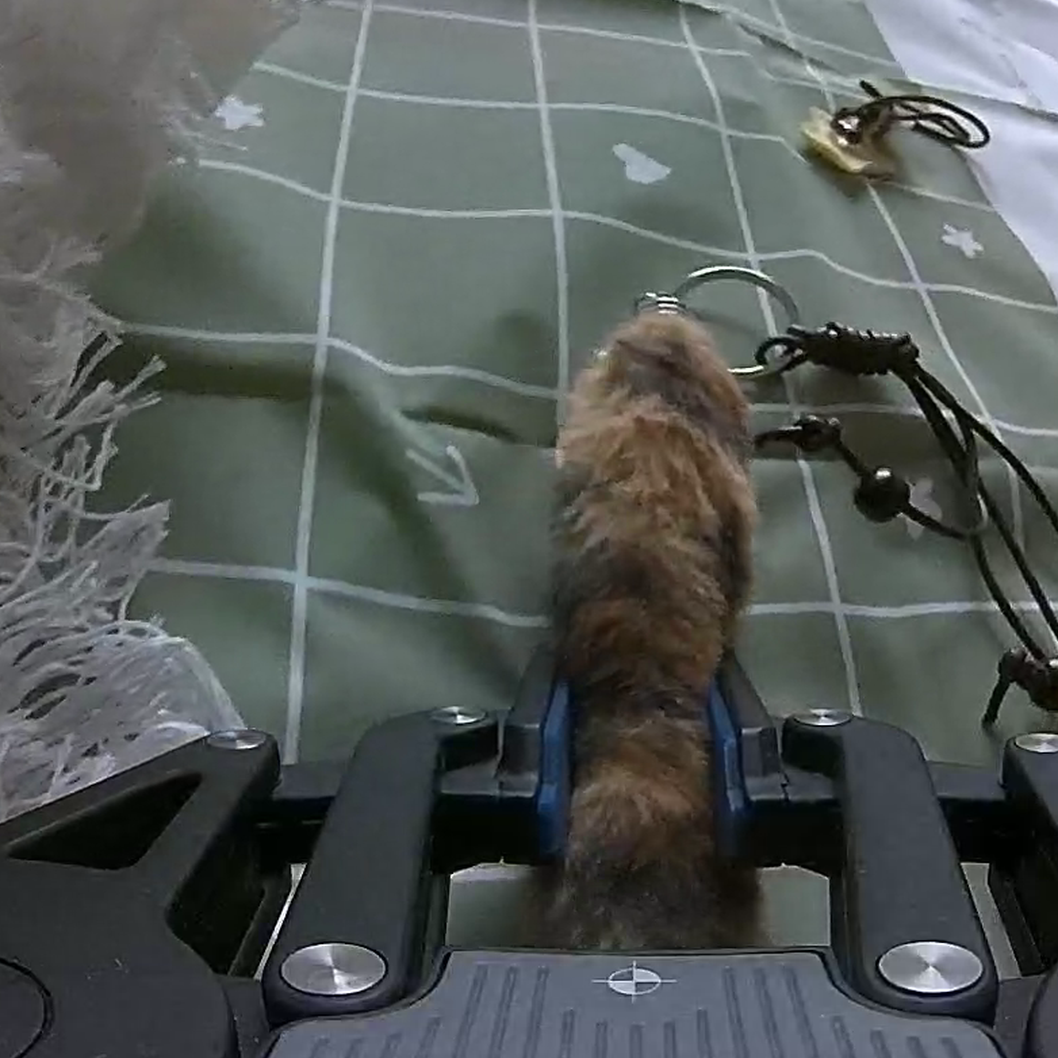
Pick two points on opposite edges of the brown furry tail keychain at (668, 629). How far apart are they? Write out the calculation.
Physical size ~ 2.5 cm
Edges: (554, 629), (735, 629)
Size in the image = 735 - 554 = 181 px
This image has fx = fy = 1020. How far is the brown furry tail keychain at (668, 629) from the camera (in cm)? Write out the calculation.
Depth = focal length * physical size / size in the image = 1020 * 2.5 / 181 = 14.1 cm
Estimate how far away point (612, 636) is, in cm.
12.9
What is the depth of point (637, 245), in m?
0.229
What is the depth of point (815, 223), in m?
0.260
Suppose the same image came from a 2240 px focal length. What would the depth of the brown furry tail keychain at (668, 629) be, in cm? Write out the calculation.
Depth = focal length * physical size / size in the image = 2240 * 2.5 / 181 = 30.9 cm
